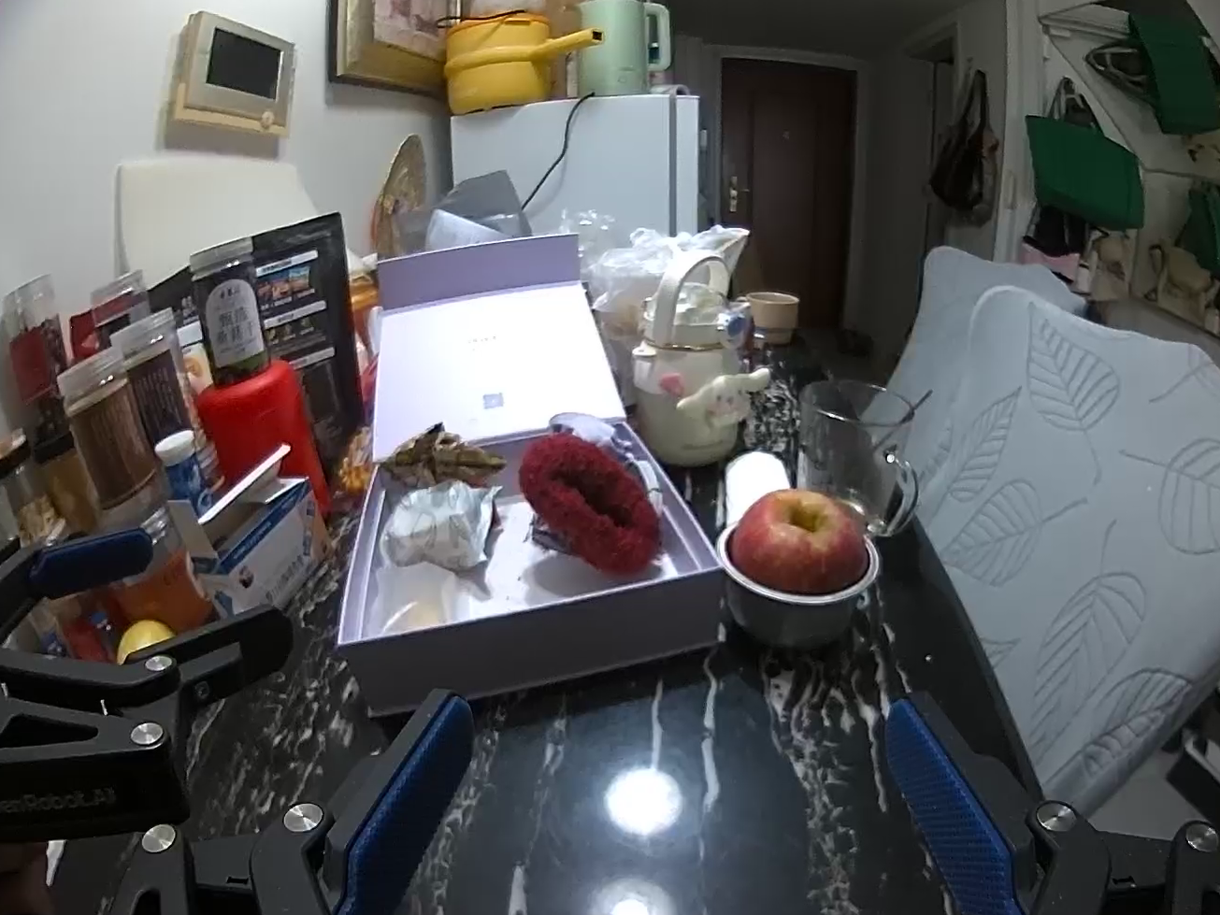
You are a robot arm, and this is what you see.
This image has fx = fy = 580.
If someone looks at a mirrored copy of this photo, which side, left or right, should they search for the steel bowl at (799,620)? left
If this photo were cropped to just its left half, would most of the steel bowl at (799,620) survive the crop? no
